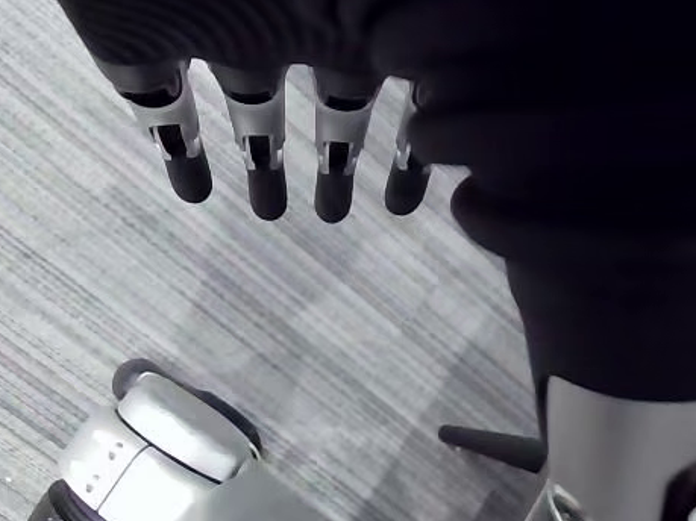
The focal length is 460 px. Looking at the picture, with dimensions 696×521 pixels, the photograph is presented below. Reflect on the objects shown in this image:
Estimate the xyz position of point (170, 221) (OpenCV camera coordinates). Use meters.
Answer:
(-0.227, -0.049, 0.592)

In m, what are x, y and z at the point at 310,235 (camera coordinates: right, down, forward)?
(-0.053, -0.034, 0.633)

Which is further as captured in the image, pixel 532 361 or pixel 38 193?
pixel 38 193

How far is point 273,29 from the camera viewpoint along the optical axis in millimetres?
65

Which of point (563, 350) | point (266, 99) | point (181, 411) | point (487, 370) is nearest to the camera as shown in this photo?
point (563, 350)

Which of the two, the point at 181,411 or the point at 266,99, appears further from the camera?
the point at 181,411

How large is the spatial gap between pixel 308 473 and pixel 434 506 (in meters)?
0.185

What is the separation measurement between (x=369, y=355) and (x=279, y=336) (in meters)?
0.125

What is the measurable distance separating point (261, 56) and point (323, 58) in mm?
11

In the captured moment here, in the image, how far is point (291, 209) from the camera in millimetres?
633

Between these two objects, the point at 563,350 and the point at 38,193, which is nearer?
the point at 563,350

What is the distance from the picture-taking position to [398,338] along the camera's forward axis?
2.099ft

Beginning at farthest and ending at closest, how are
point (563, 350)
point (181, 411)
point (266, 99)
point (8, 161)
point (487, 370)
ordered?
1. point (487, 370)
2. point (8, 161)
3. point (181, 411)
4. point (266, 99)
5. point (563, 350)

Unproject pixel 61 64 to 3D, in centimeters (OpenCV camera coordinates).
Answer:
(-35.8, -24.4, 58.7)

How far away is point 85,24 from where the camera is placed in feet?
0.227

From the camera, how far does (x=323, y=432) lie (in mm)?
589

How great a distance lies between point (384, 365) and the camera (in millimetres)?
627

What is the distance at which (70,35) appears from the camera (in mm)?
594

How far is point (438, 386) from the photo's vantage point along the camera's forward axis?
644 millimetres

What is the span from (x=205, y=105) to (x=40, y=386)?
0.402 metres

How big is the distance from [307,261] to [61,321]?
303 mm

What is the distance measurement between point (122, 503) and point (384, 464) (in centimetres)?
42.9

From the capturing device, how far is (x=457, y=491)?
631mm
